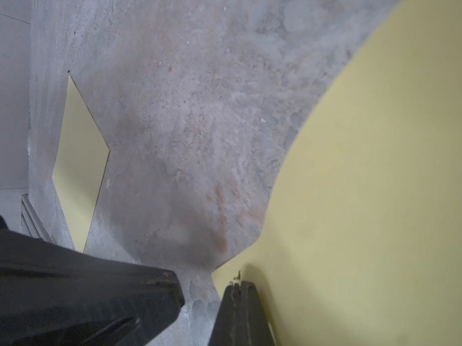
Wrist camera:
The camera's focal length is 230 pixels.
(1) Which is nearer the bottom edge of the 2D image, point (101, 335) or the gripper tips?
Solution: point (101, 335)
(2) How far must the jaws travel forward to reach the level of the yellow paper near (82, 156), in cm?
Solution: about 15.9 centimeters
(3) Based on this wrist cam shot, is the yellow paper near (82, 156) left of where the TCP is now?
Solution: yes
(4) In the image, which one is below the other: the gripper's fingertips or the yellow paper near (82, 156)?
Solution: the gripper's fingertips
